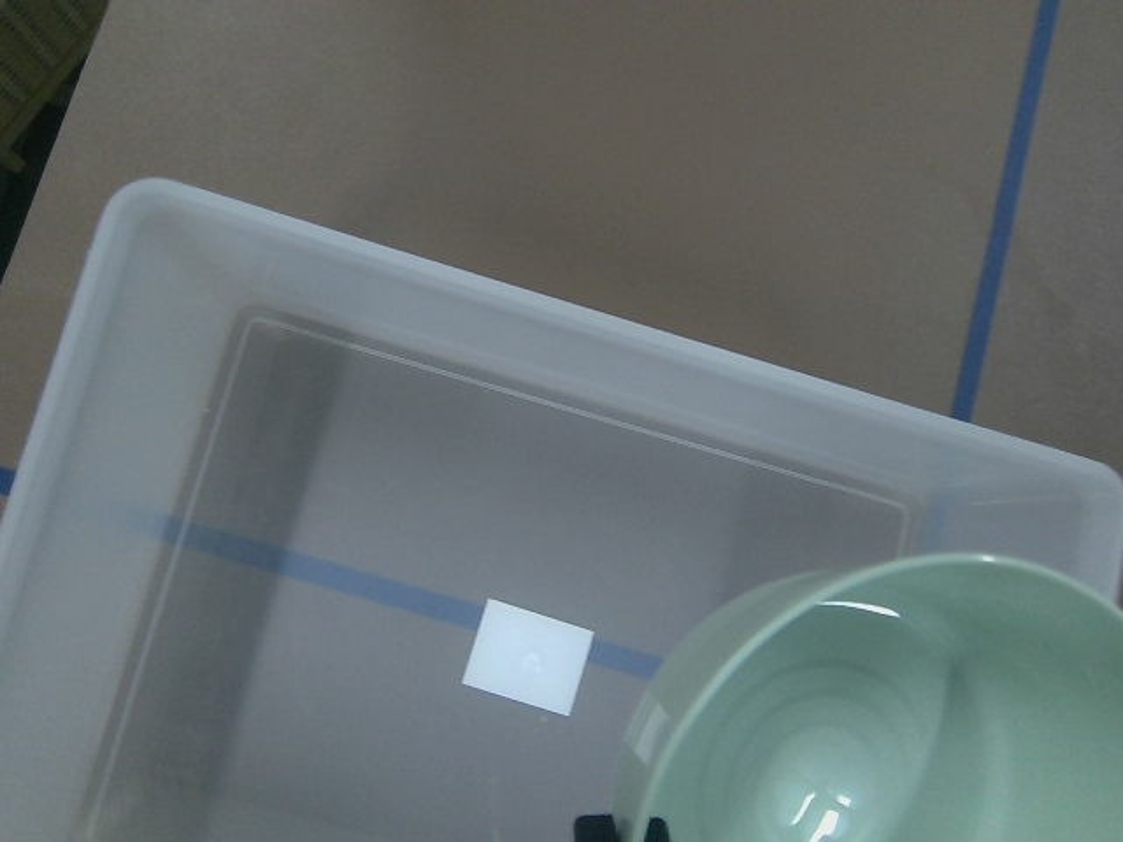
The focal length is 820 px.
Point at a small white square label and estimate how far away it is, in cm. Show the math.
Pixel: (529, 656)
Edges: (476, 641), (581, 674)
Span in the image = sqrt((581 - 476)^2 + (674 - 641)^2) = 110 px
Actual span ≈ 4.5 cm
Depth = focal length * actual span / span in the image = 820 * 4.5 / 110 = 33.5 cm
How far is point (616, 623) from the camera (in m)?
0.337
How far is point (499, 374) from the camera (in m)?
0.337
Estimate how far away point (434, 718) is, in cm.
32.4
